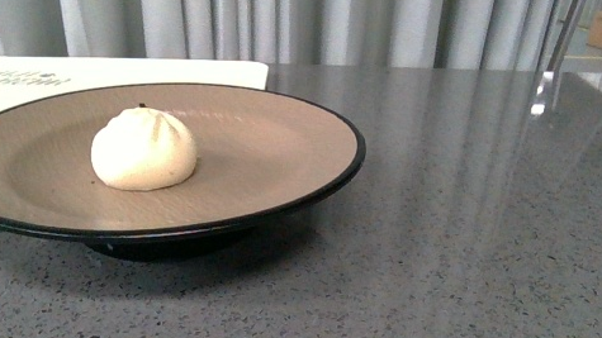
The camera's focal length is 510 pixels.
Question: How wide is the pleated creamy-white bun at pixel (145, 151) from the gripper's point of view?
(a) 6 cm
(b) 2 cm
(c) 9 cm
(d) 3 cm
Answer: (a) 6 cm

